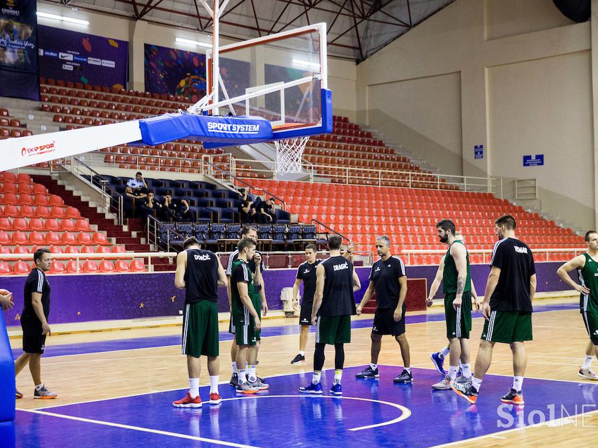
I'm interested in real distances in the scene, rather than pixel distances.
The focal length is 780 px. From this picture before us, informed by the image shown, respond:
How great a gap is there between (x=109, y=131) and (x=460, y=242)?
4.46 metres

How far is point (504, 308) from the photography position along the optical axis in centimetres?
875

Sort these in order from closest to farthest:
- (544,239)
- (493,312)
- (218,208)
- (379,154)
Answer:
(493,312), (218,208), (544,239), (379,154)

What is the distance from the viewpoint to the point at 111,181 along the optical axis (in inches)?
947

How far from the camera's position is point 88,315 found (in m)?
17.9

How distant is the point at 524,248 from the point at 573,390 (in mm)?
1984

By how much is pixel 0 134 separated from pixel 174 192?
19.1ft

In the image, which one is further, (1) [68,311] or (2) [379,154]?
(2) [379,154]

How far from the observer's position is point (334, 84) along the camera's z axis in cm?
3982

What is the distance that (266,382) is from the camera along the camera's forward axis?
10665 millimetres

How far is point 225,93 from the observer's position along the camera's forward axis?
38.4ft

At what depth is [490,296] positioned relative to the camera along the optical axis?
348 inches

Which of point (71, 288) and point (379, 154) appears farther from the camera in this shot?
point (379, 154)

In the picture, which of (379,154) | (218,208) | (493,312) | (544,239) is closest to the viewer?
(493,312)

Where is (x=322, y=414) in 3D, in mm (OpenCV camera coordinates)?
(252, 2049, 8317)

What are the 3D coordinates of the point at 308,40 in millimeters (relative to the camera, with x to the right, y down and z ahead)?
(141, -2778, 11718)

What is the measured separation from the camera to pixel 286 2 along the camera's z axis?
35.6m

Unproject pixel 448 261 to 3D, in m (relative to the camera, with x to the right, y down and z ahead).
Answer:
(1.88, 0.47, 9.74)

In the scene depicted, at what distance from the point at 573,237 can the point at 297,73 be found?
78.4ft

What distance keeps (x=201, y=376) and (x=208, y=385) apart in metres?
0.77

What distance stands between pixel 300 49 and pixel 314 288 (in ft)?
12.3

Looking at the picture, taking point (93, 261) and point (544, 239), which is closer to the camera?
point (93, 261)

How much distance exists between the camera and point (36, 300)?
31.3ft
